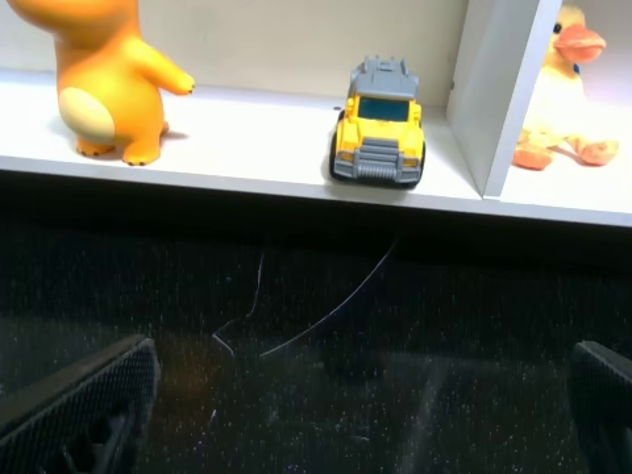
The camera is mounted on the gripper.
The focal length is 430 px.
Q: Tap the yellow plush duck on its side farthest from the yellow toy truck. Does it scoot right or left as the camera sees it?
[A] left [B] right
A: A
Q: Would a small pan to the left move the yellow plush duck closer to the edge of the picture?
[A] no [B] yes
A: B
